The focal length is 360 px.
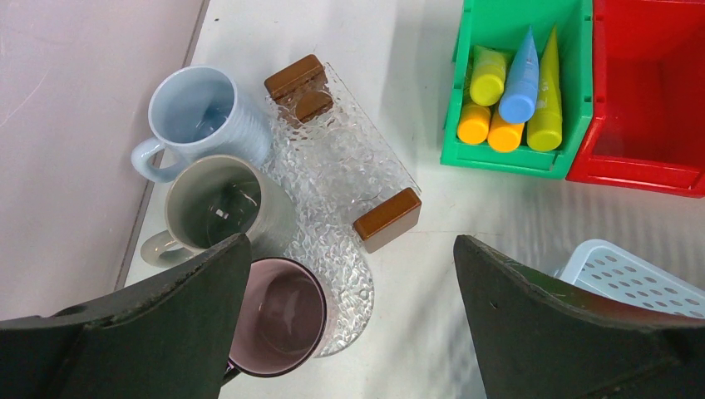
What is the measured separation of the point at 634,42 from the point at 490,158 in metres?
0.212

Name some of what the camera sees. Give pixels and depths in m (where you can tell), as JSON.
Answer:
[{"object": "pale blue mug", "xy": [200, 112], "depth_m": 0.409}, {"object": "grey mug", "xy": [214, 203], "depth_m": 0.374}, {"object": "clear textured glass dish", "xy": [337, 162]}, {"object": "pink mug", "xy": [278, 315], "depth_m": 0.352}]

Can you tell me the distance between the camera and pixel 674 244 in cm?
34.0

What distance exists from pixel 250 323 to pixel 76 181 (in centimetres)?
24.4

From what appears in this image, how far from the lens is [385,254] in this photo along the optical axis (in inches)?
14.42

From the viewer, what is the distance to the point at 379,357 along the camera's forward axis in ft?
1.109

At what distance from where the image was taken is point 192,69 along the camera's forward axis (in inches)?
13.92

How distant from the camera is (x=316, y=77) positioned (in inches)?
14.23

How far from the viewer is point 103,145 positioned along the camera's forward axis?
403 mm

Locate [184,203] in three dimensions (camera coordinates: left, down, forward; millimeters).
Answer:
(158, 3, 330)

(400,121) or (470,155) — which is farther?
(400,121)

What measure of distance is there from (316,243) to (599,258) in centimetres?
25.4

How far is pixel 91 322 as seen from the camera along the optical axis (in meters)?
0.063

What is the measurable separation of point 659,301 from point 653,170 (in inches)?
4.55

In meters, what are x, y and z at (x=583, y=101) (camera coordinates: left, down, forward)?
(-0.200, -0.086, 0.310)

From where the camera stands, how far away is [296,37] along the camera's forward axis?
0.464 meters

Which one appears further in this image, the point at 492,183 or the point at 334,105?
the point at 334,105

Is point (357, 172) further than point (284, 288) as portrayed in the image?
Yes
